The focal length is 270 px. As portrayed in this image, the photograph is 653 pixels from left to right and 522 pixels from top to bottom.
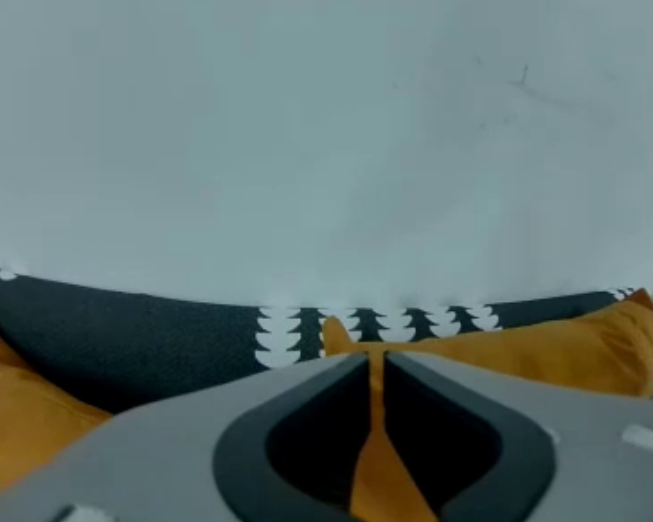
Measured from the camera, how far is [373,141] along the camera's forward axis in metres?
0.235

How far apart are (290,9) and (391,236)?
0.783 feet

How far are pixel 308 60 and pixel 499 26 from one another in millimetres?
191

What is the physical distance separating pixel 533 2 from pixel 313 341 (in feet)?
1.426

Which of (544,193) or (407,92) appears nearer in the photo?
(407,92)

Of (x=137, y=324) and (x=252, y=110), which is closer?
(x=252, y=110)

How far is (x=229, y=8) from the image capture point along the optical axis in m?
0.168

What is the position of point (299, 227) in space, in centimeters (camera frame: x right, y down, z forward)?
(-2.8, -3.3, 27.7)

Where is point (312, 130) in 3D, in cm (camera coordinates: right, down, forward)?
(-1.6, -11.5, 22.7)

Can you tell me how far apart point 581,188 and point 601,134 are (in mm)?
83

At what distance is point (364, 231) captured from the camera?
0.931ft

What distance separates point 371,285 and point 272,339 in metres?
0.127

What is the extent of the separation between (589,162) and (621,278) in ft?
1.250

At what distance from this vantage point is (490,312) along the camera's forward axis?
341mm

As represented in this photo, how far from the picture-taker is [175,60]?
0.188 metres

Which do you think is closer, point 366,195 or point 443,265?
point 366,195

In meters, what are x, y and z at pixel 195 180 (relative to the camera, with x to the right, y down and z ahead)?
(-0.126, -0.072, 0.246)

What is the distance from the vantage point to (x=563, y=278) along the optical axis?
0.359m

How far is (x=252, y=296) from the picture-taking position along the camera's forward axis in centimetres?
31.7

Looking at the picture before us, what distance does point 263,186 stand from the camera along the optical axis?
0.829 feet

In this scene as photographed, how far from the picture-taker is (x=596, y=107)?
0.205 m
